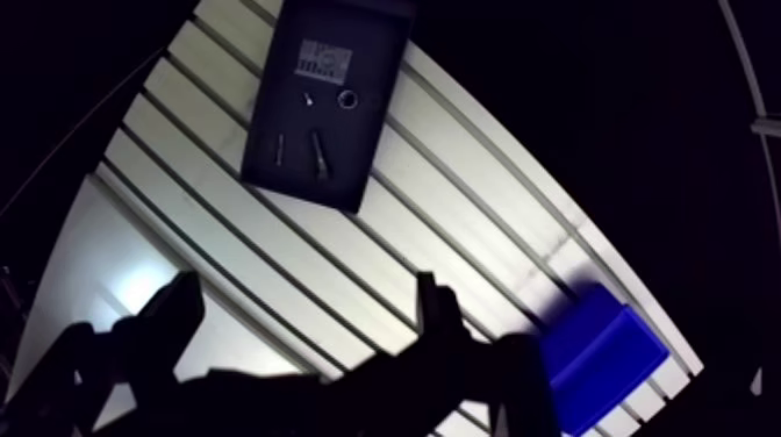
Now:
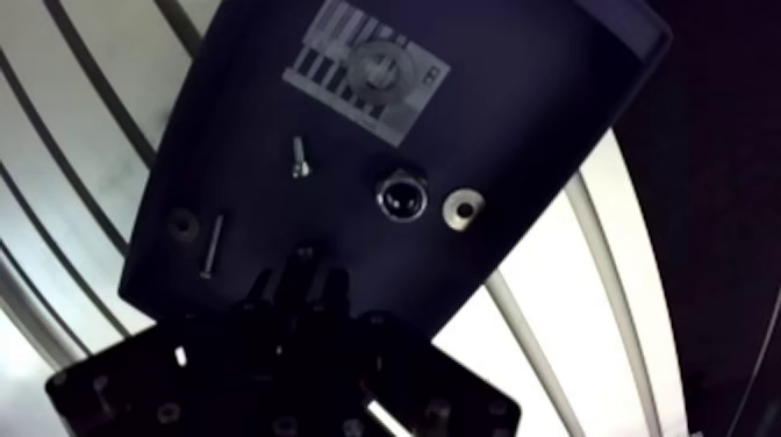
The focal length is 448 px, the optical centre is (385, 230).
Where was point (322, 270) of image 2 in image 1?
[328, 144]
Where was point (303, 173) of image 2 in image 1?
[310, 104]
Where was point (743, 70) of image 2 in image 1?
[652, 22]
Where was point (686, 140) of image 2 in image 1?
[626, 98]
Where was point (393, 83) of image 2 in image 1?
[333, 62]
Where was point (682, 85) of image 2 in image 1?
[605, 55]
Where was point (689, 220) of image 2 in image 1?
[659, 164]
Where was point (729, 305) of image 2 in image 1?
[731, 227]
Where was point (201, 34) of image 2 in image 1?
[262, 68]
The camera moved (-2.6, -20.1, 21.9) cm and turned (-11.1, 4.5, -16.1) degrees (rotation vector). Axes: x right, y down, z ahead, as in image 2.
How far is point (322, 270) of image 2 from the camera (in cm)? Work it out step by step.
Same point in image 1: (328, 144)
Lens distortion: small
Without the rotation = (328, 144) rotated by (11.1, -4.5, 16.1) degrees = (328, 30)
Shift in y = 30 − 270 = -240 px
Pixels from centre = 30 − 230 = -200 px
Depth = (focal length × move down − pixels from centre × move ahead) / shift = (448 × (-20.1) − (-200) × 21.9) / (-240) = (-9004.8 − (-4380)) / (-240) = -4624.8 / (-240) = 19.3 cm
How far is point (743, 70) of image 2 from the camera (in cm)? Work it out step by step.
Same point in image 1: (652, 22)
Lens distortion: too large to triangulate
Estimated depth ≈ 92.6 cm
